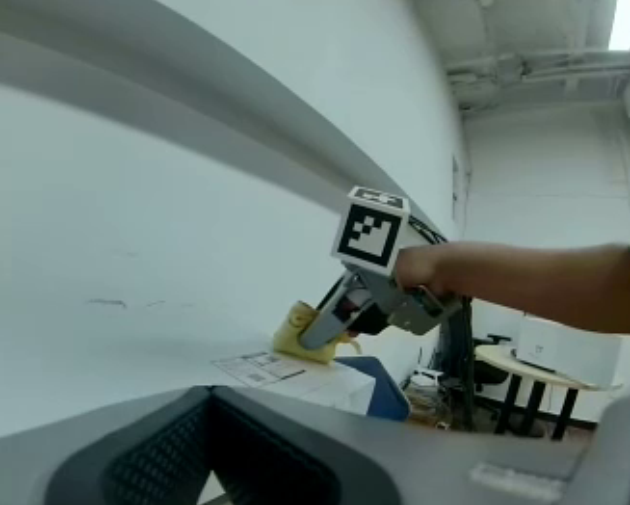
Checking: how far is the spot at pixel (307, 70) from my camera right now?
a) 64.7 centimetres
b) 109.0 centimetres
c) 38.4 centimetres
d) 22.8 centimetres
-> a
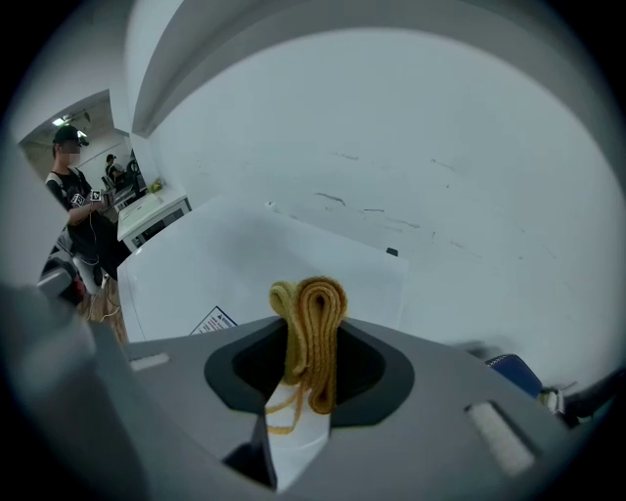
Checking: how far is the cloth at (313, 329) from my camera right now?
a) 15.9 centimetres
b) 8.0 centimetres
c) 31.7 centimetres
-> b
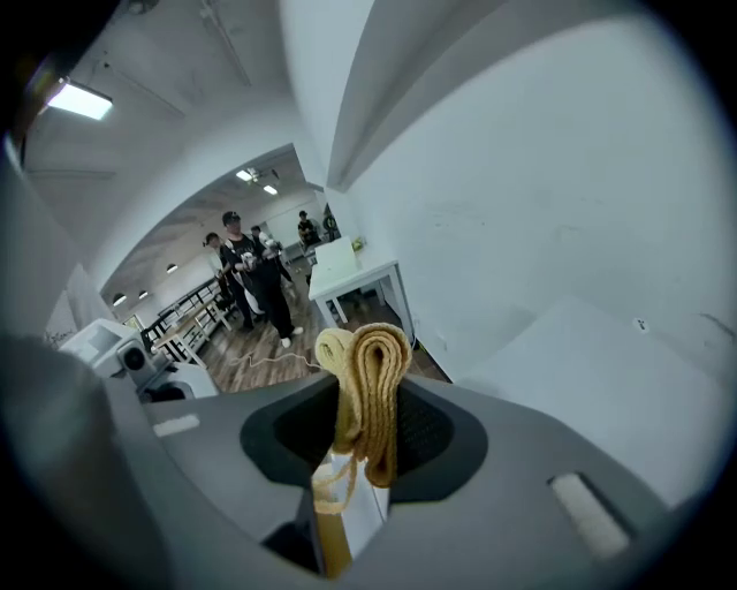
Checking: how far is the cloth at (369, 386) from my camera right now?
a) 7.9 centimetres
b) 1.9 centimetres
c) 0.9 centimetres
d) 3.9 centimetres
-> a
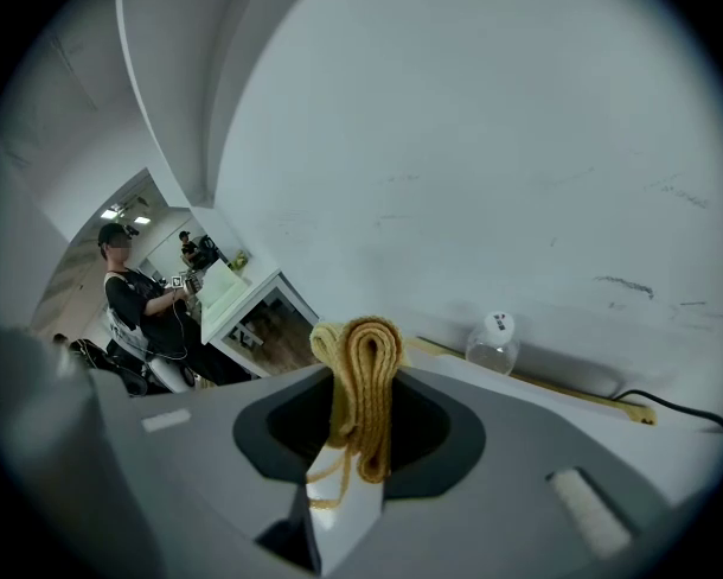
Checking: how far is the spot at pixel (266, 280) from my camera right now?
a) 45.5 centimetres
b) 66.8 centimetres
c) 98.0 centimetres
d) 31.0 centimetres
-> c
